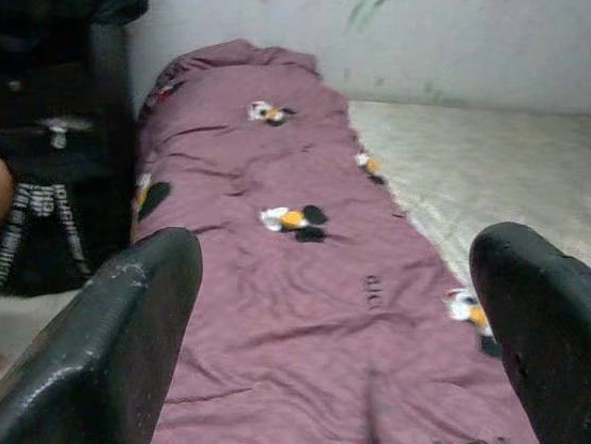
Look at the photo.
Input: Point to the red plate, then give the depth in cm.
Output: I don't see a red plate.
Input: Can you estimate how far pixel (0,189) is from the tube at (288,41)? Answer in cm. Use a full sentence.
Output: This image doesn't seem to have a tube in it.
Input: Need to know the nearer one: pixel (333,435) or pixel (353,215). Use a full sentence.
Output: Between pixel (333,435) and pixel (353,215), the one closer to the camera is pixel (333,435).
Input: Next: pixel (393,334) or pixel (461,170), which is closer to the camera? Use a full sentence.
Output: For pixel (393,334) versus pixel (461,170), closer to the camera is pixel (393,334).
